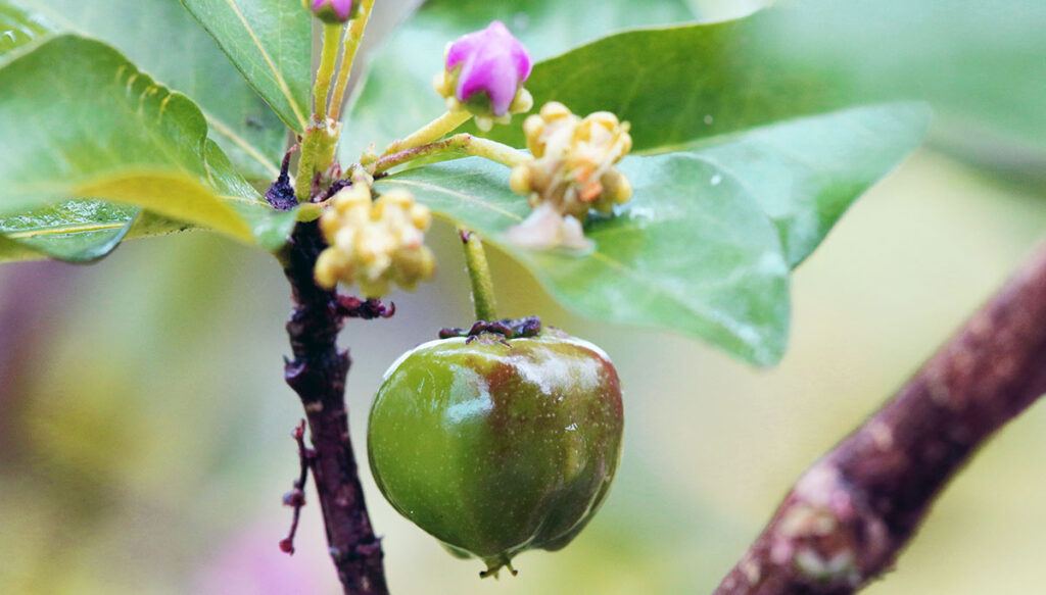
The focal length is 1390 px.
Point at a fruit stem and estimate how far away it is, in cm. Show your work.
Pixel: (454, 147)
Edges: (368, 168), (527, 154)
Apparent size = √((527 - 368)² + (168 - 154)²) = 160 px
Actual size ≈ 1.2 cm
Depth = focal length · actual size / apparent size = 1390 · 1.2 / 160 = 10.4 cm
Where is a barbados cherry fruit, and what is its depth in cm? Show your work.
Pixel: (498, 441)
Edges: (372, 460), (622, 420)
Apparent size = √((622 - 372)² + (460 - 420)²) = 253 px
Actual size ≈ 2.0 cm
Depth = focal length · actual size / apparent size = 1390 · 2.0 / 253 = 11.0 cm
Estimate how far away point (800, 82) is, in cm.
11.3
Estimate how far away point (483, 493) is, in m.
0.108
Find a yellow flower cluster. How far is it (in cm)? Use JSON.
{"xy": [375, 242], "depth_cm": 8.8}
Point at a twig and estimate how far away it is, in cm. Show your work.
Pixel: (298, 487)
Edges: (289, 553), (304, 420)
Apparent size = √((304 - 289)² + (553 - 420)²) = 134 px
Actual size ≈ 1.2 cm
Depth = focal length · actual size / apparent size = 1390 · 1.2 / 134 = 12.4 cm
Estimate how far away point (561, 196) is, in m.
0.094
